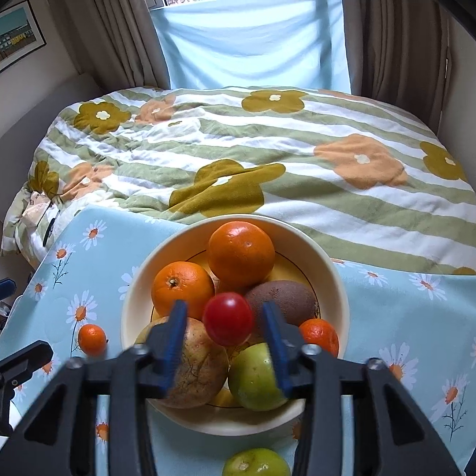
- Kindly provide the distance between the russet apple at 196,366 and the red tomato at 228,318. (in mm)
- That's roughly 45 mm.
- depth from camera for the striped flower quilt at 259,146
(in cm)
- Depth: 62.8 cm.
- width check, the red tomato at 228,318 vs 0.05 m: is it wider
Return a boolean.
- false
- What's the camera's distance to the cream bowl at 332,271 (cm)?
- Around 17.4 cm.
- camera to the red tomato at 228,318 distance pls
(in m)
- Somewhere near 0.112 m.
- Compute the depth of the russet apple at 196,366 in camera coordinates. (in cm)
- Maybe 12.8 cm.
